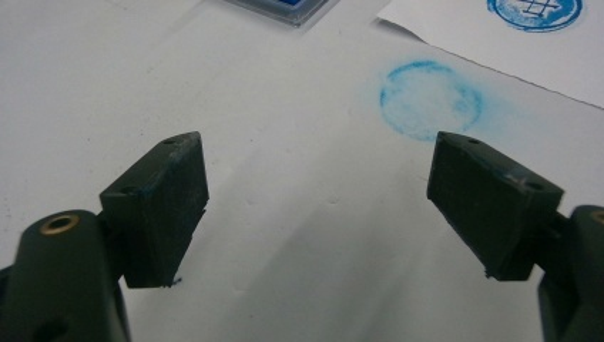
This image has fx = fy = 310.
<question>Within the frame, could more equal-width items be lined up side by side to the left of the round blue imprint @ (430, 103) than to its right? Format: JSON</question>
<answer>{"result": "yes"}</answer>
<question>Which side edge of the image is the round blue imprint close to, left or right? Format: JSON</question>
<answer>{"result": "right"}</answer>
